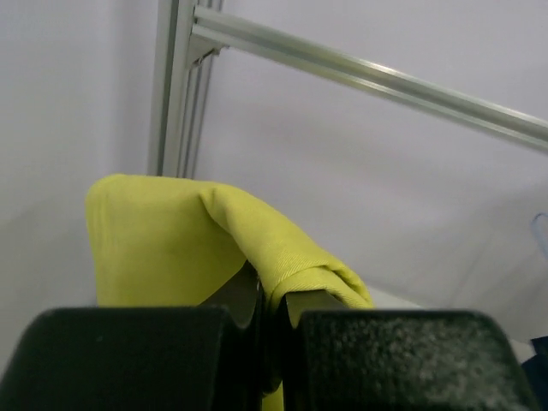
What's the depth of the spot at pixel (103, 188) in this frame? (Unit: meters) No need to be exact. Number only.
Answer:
0.16
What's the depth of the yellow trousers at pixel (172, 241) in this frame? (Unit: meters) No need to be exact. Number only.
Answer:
0.15
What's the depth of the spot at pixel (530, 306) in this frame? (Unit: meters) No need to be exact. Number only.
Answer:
0.80
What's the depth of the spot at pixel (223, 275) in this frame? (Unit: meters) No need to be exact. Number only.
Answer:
0.15
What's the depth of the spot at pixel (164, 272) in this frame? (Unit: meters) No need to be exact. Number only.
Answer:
0.16
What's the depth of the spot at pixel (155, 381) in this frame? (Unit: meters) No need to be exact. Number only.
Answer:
0.03
